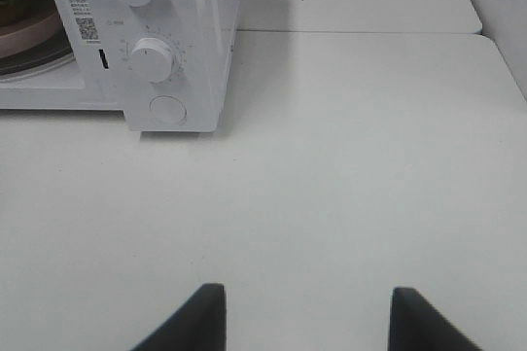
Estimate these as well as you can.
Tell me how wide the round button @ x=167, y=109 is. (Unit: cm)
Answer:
roughly 3.5 centimeters
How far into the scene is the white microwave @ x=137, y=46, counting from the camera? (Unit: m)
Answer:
The depth is 0.425 meters.
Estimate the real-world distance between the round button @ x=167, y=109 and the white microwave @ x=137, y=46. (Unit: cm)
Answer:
Looks like 7.3 centimeters.
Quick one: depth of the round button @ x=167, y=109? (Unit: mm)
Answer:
The depth is 483 millimeters.
